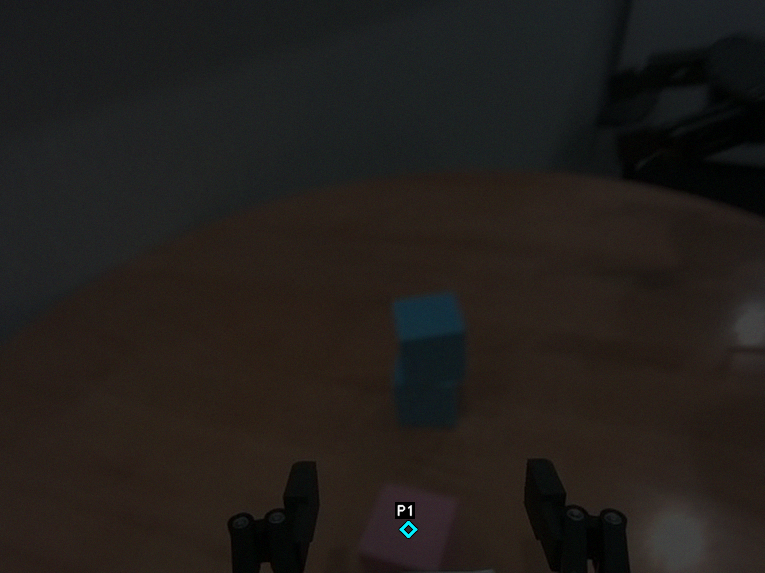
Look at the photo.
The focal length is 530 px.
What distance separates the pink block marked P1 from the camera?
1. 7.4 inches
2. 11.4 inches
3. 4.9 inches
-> 1.
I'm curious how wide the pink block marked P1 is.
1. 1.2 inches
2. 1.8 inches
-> 1.
